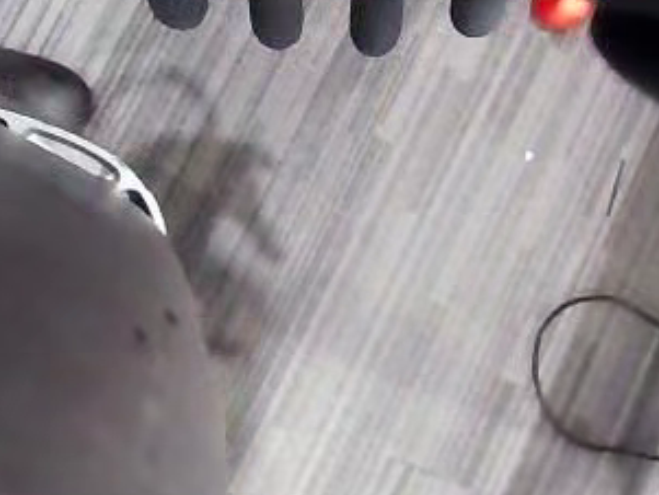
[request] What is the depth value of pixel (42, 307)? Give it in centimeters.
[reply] Around 11.6cm.
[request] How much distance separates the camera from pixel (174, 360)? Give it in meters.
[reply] Approximately 0.140m.
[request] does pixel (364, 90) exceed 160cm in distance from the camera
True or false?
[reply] False
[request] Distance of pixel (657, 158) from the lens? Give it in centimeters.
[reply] Its depth is about 75.8cm.
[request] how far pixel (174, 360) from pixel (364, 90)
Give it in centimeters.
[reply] It's about 53.9cm.
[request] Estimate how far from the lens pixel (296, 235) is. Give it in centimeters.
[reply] Close to 64.2cm.
